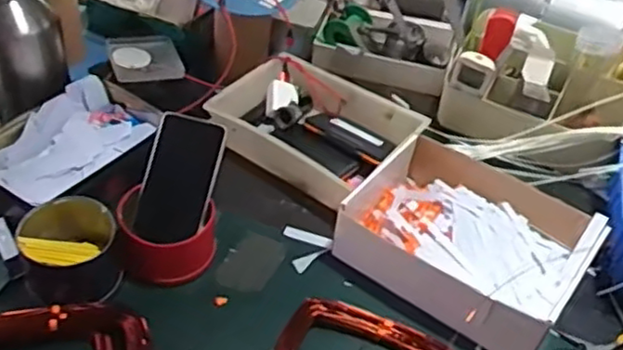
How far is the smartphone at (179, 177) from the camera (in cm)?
73.3
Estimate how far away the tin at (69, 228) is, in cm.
70.9
